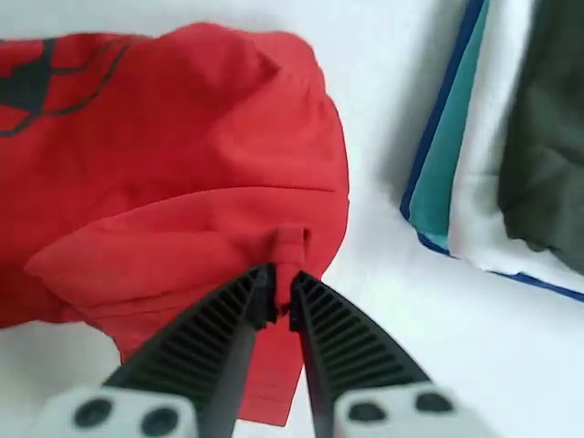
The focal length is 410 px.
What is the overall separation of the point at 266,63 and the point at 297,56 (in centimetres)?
2.0

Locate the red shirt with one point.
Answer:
(164,202)

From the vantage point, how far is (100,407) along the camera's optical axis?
72 millimetres

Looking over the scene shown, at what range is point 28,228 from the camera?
0.208 m

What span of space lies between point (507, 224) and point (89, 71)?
20.1cm

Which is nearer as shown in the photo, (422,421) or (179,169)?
(422,421)

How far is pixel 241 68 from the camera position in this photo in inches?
7.25

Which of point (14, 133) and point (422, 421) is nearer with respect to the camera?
point (422, 421)

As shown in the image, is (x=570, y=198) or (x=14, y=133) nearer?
(x=570, y=198)

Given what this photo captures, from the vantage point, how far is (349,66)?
8.52 inches

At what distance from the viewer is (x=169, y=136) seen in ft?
0.649

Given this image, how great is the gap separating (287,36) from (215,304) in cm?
13.7

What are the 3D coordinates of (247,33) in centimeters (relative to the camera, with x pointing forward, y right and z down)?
(18.8, -2.4, -8.5)

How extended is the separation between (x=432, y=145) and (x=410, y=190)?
0.029 meters

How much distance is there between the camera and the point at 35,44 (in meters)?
0.202

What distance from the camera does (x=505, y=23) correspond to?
0.590ft

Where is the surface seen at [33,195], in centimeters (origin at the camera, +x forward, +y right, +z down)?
(20.8, -13.5, -1.2)

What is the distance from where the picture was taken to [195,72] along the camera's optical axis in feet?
0.614
